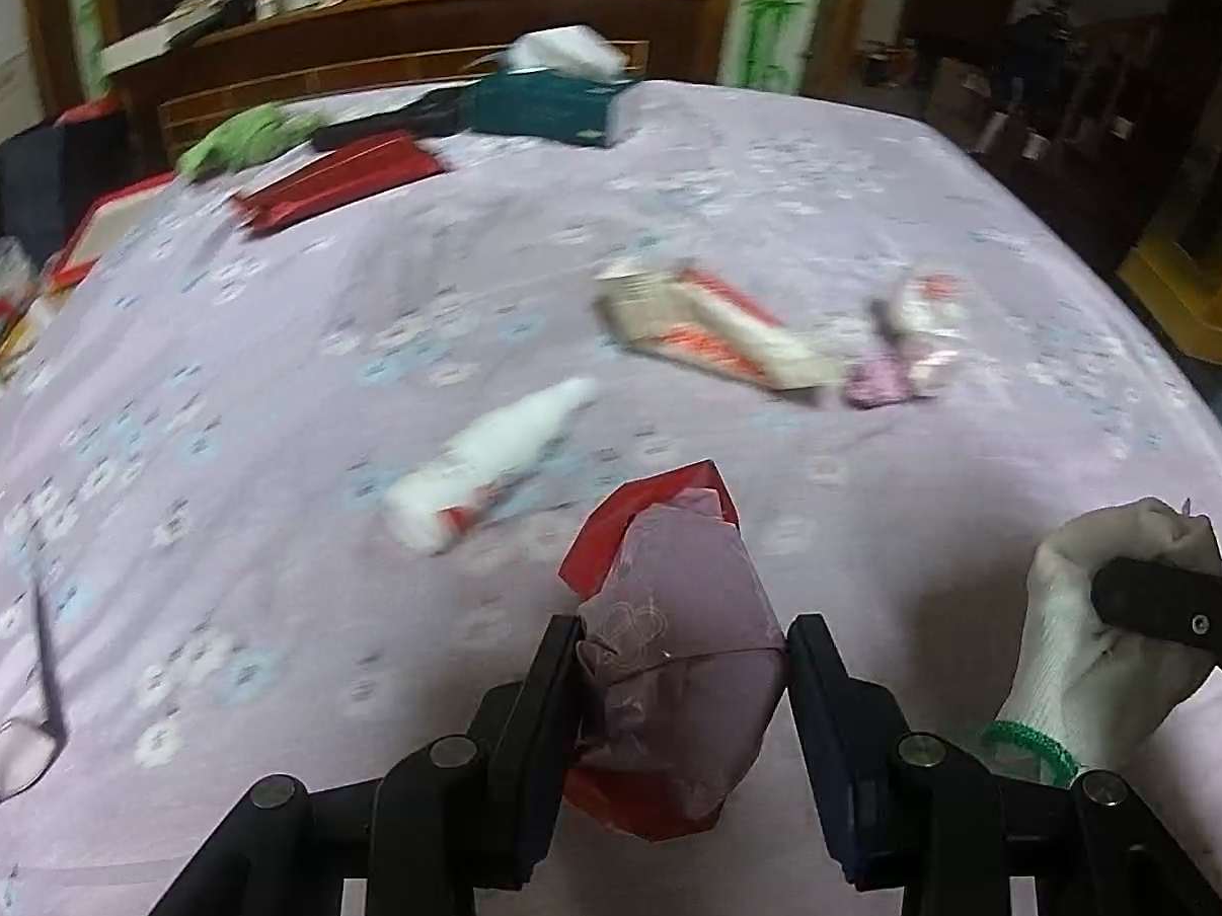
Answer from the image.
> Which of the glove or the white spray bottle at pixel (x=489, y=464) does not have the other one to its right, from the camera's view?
the glove
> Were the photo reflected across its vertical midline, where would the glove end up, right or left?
left
